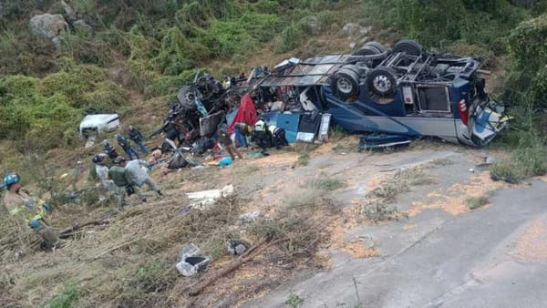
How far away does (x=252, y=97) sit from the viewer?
14672mm

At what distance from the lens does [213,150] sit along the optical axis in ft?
48.8

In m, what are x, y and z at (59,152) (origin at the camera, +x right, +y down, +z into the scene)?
(-7.09, -0.05, 18.33)

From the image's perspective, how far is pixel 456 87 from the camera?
36.8ft

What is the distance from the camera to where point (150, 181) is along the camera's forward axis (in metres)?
11.2

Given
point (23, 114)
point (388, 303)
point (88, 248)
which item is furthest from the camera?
point (23, 114)

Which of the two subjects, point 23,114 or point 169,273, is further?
point 23,114

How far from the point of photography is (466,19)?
17406 millimetres

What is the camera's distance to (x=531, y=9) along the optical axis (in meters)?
17.5

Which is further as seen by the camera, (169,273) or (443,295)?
(169,273)

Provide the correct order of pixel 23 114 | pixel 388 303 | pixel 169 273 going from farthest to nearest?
pixel 23 114 → pixel 169 273 → pixel 388 303

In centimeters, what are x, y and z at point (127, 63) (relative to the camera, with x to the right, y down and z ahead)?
(-615, -381, 2325)

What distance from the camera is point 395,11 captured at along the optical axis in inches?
778

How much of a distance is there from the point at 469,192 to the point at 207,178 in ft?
18.9

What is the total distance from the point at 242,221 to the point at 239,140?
5.79 meters

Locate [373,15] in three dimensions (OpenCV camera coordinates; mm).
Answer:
(3817, -5316, 21141)

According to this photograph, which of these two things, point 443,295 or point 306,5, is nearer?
point 443,295

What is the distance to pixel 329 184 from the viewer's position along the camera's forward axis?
10289 millimetres

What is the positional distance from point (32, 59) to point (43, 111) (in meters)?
4.60

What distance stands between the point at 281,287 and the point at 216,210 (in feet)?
8.84

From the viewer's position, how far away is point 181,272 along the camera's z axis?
7.59 metres

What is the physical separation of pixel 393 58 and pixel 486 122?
2.58 metres

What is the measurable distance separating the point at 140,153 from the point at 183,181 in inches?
173
